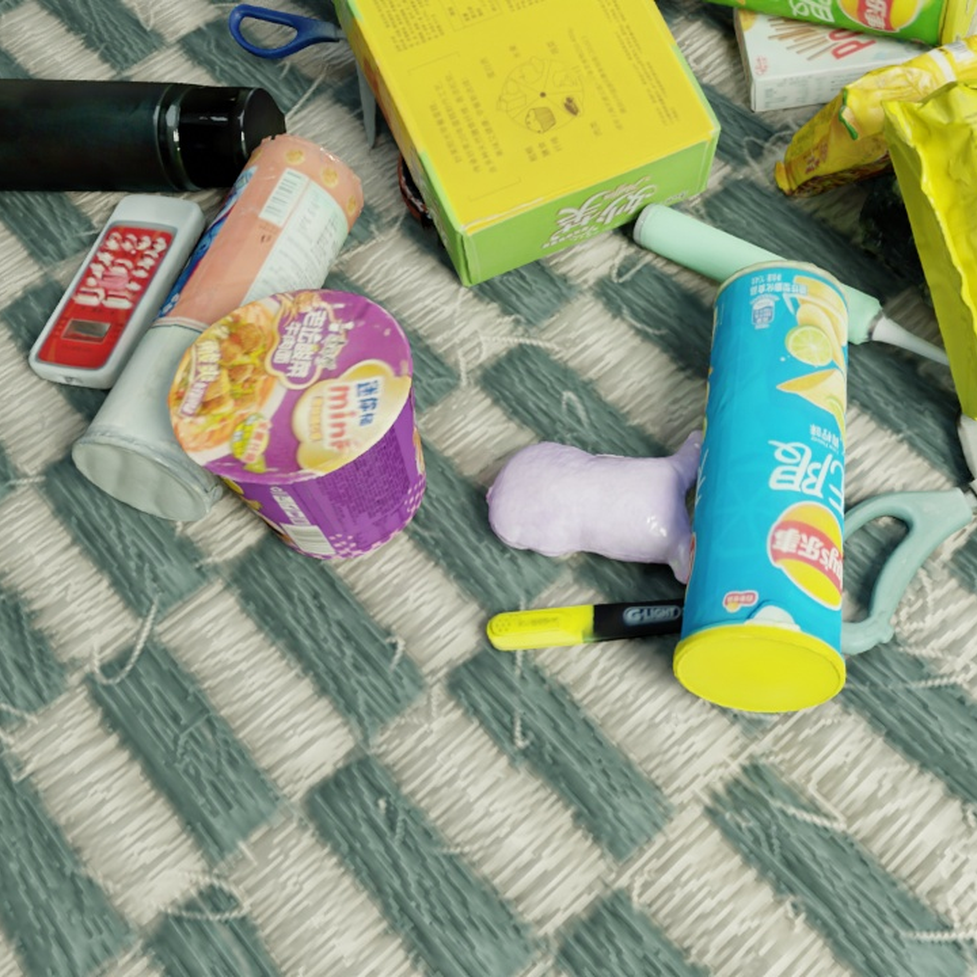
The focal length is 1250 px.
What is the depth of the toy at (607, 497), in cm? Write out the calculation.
Edge pixels: (488, 511), (689, 511)
Actual span across the view: about 9.7 cm
Span in pixels = 689 - 488 = 201 px
Depth = focal length * actual span / span in pixels = 1250 * 9.7 / 201 = 60.3 cm
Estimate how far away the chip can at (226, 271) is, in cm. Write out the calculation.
Edge pixels: (336, 156), (124, 503)
Actual span across the view: about 21.7 cm
Span in pixels = sqrt((336 - 124)^2 + (503 - 156)^2) = 407 px
Depth = focal length * actual span / span in pixels = 1250 * 21.7 / 407 = 66.6 cm
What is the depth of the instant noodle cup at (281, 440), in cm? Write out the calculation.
Edge pixels: (310, 289), (310, 557)
Actual span across the view: about 12.9 cm
Span in pixels = 557 - 289 = 268 px
Depth = focal length * actual span / span in pixels = 1250 * 12.9 / 268 = 60.2 cm
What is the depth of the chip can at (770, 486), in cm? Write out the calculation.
Edge pixels: (761, 264), (758, 711)
Actual span across the view: about 20.6 cm
Span in pixels = sqrt((761 - 758)^2 + (711 - 264)^2) = 447 px
Depth = focal length * actual span / span in pixels = 1250 * 20.6 / 447 = 57.6 cm
